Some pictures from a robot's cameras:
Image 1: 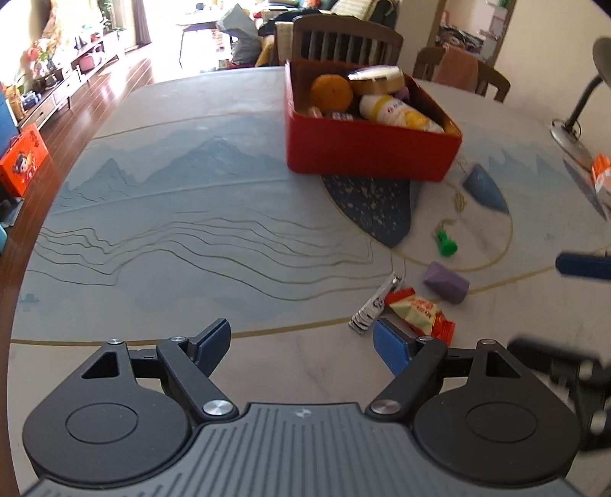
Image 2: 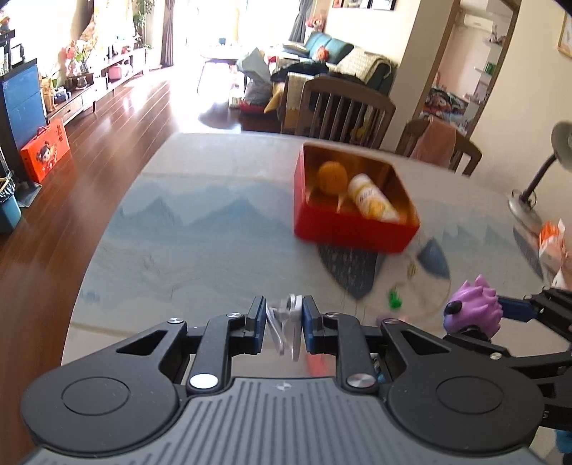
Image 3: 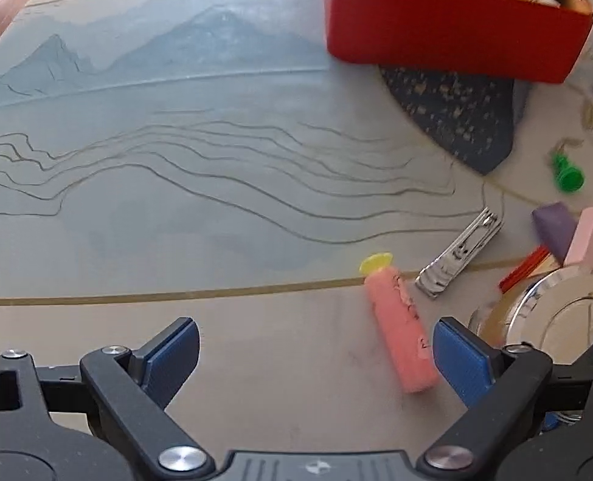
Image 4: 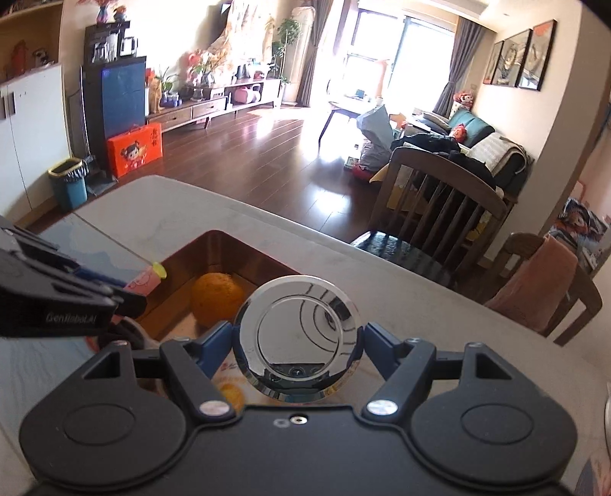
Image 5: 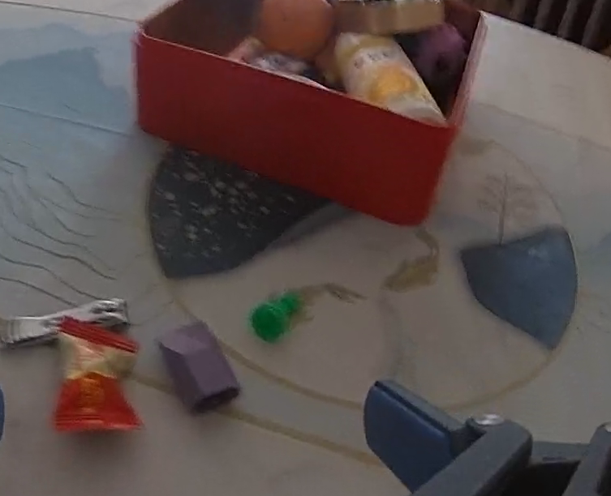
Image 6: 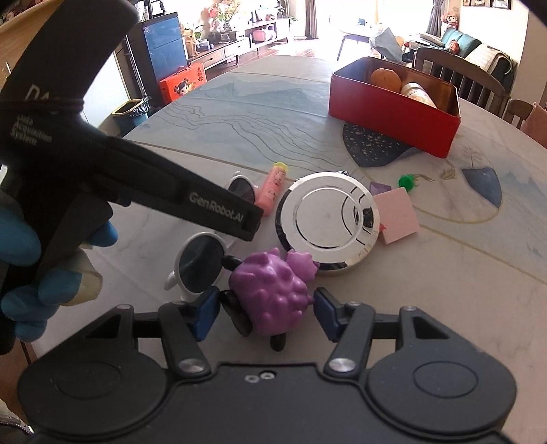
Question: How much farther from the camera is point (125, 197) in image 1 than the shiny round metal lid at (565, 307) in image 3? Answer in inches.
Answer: 3.7 inches

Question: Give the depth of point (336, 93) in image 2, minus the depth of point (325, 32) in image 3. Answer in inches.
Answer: 31.4 inches

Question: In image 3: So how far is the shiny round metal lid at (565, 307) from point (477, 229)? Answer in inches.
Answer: around 2.6 inches

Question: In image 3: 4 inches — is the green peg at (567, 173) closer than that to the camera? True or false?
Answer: false

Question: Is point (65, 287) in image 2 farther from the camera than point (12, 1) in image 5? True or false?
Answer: true

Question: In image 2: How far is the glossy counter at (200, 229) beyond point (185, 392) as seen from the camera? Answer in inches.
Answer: around 11.9 inches

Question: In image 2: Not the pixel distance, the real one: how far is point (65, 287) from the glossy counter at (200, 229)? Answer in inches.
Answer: around 44.9 inches

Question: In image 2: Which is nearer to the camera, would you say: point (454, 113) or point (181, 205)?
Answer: point (181, 205)

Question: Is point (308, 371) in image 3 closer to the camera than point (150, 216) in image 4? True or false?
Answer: true

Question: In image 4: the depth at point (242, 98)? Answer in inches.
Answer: around 121.3 inches

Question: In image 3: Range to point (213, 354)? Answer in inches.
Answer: around 7.1 inches

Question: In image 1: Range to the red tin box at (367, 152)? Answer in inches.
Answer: around 10.0 inches

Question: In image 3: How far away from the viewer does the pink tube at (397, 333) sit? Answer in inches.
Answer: around 6.8 inches

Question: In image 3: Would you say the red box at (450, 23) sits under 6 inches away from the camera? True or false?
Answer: false

